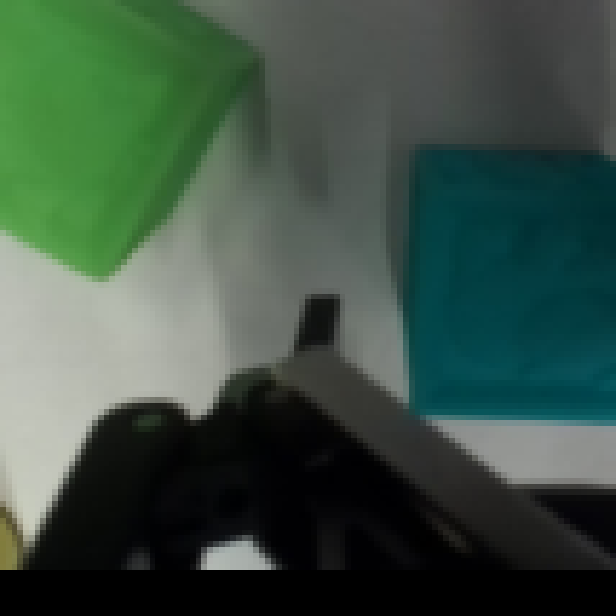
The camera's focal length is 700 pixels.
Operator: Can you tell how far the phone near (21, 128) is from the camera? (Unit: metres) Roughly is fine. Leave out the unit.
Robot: not visible
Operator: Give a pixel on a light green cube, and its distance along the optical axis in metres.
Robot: (60, 94), 0.14 m
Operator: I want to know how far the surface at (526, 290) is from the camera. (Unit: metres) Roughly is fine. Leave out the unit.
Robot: 0.15
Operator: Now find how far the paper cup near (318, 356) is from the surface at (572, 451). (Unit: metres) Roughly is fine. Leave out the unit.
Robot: no paper cup visible
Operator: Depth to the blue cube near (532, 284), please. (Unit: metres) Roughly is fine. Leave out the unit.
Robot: 0.15
